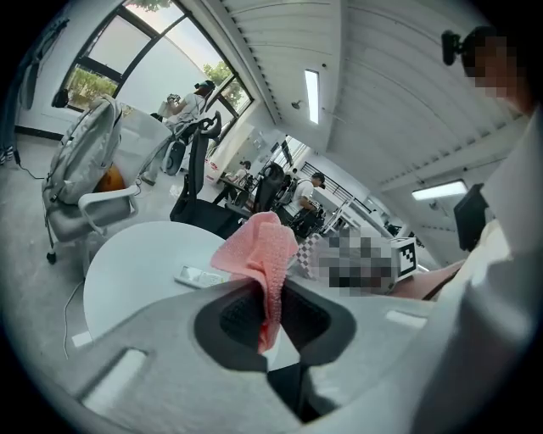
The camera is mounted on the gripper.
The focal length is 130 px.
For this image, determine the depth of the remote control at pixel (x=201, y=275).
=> 0.298m.
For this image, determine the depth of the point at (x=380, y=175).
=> 2.901m.
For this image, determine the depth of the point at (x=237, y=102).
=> 2.702m.
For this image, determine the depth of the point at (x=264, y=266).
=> 0.092m.
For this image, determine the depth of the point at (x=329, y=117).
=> 2.285m.
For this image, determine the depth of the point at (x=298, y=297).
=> 0.072m.
